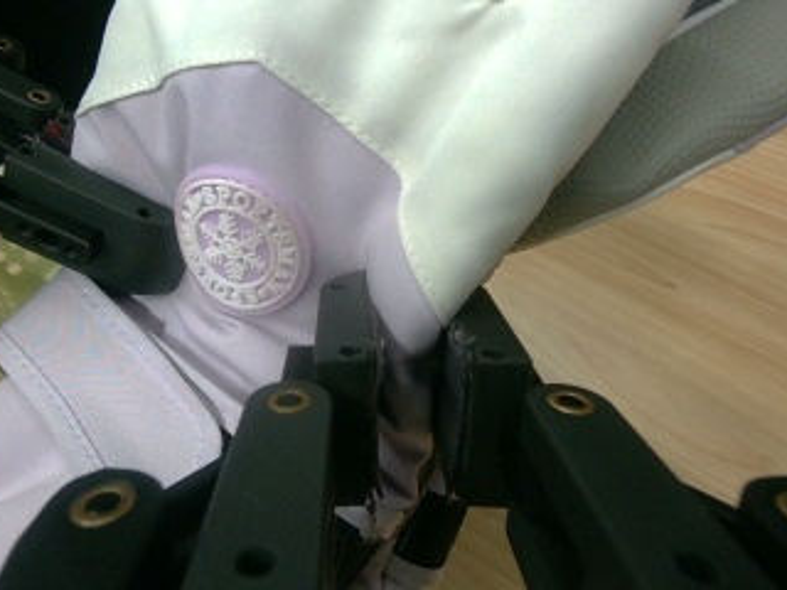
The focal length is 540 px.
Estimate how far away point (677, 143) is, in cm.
8.8
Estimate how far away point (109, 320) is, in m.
0.106
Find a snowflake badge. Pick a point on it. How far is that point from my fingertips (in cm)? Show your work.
Where the fingertips would meet: at (388, 325), depth: about 11.2 cm
Snowflake badge: at (237, 234), depth: about 9.7 cm
Ahead = object depth - fingertip depth = 9.7 - 11.2 = -1.5 cm
Right of the fingertips: about -2.9 cm
Down from the fingertips: about -1.7 cm
Distance = sqrt(ahead^2 + right^2 + down^2) = sqrt((-1.5)^2 + (-2.9)^2 + (-1.7)^2) = 3.7 cm
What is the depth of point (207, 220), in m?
0.098
